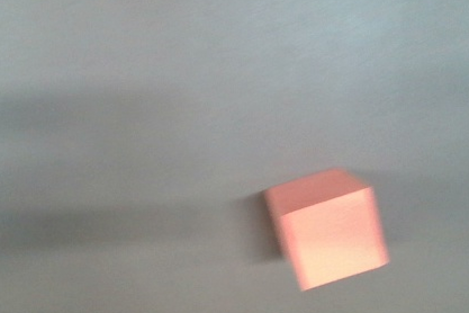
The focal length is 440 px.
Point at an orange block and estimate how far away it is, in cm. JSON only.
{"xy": [324, 213], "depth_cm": 29.4}
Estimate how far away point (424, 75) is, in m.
0.33
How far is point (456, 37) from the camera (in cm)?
32.8
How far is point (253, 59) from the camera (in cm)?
32.7
